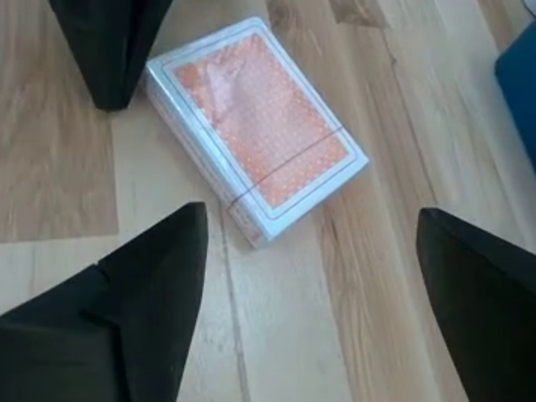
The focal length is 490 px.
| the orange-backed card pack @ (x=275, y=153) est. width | 9.1 cm |
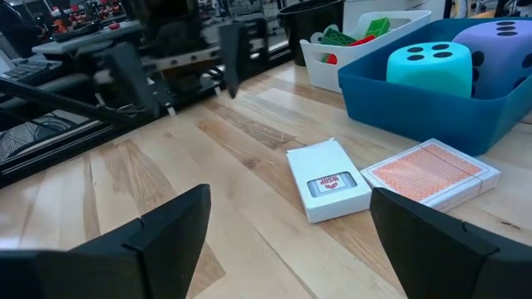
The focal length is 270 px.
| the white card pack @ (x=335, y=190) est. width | 6.0 cm |
